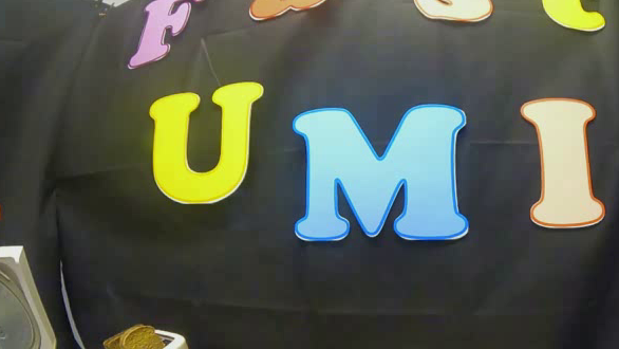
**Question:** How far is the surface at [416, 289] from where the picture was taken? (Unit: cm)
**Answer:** About 58.9 centimetres.

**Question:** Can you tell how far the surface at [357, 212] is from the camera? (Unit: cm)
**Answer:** About 64.3 centimetres.

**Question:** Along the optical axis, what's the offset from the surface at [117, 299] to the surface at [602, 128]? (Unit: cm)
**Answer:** About -28.6 centimetres.

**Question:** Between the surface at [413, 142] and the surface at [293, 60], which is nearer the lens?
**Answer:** The surface at [413, 142].

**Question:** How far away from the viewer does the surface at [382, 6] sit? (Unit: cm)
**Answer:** About 70.8 centimetres.

